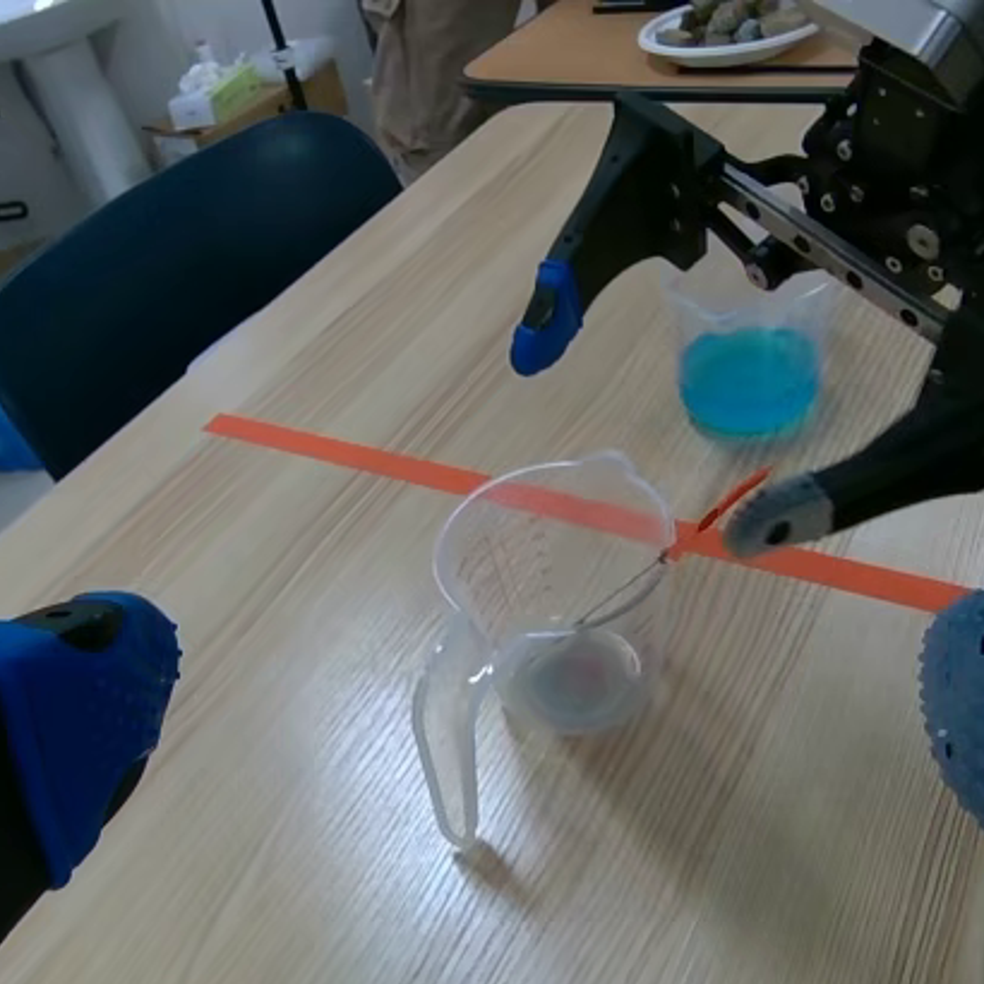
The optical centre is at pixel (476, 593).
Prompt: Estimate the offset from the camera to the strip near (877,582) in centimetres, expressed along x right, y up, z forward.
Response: (18.4, 0.6, 43.0)

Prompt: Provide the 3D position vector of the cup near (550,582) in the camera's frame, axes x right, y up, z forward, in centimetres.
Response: (3.5, 0.6, 43.4)

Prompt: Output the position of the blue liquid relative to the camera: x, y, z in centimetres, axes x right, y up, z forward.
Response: (14.4, 11.3, 48.9)

